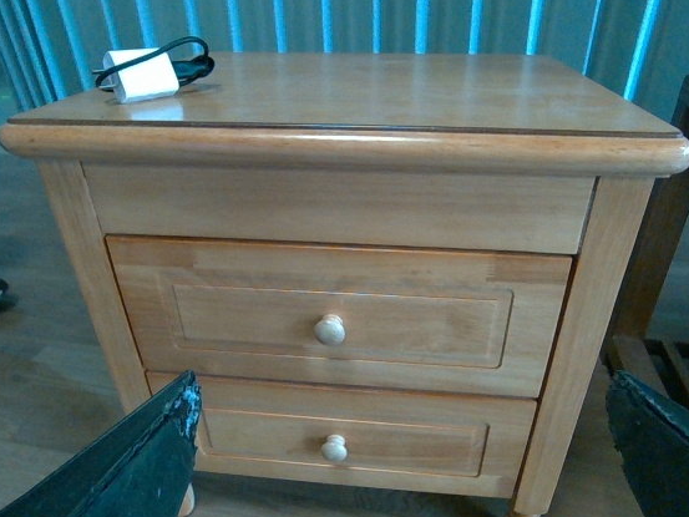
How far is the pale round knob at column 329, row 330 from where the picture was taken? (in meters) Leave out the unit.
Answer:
0.403
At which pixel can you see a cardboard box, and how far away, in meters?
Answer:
can't see any cardboard box
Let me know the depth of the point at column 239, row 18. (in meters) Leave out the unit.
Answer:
1.522
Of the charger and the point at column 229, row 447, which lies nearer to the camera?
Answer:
charger
